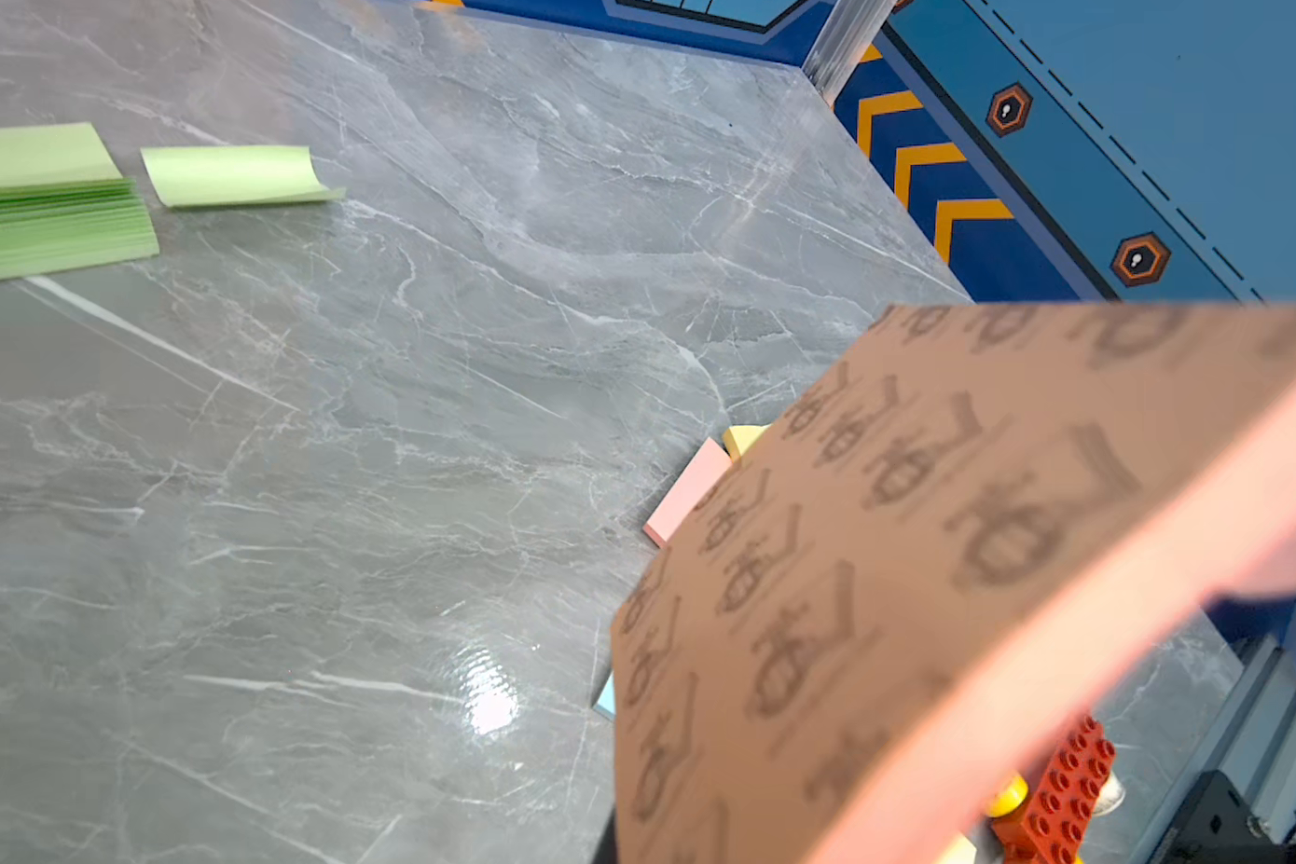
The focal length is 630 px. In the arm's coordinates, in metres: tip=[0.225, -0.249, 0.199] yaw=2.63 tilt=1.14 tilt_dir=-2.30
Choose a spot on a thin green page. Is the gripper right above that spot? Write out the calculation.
Thin green page: pixel (196, 173)
Where the gripper would land: (677, 807)
Offset right in the picture ≈ -0.188 m
Offset up in the picture ≈ 0.278 m
Picture right, in the arm's axes = (cos(yaw), sin(yaw)) = (cos(2.63), sin(2.63)) = (-0.872, 0.490)
Picture up, in the arm's axes = (-sin(yaw), cos(yaw)) = (-0.490, -0.872)
Move = offset right * picture right + offset up * picture up = -0.188 * (-0.872, 0.490) + 0.278 * (-0.490, -0.872) = (0.028, -0.335) m
Target = tip + move = (0.225, -0.249) + (0.028, -0.335) = (0.253, -0.584) m
Length of the move = sqrt(0.028^2 + (-0.335)^2) = 0.336 m
Lined up (within 0.02 m)? 0.336 >= 0.02, so no
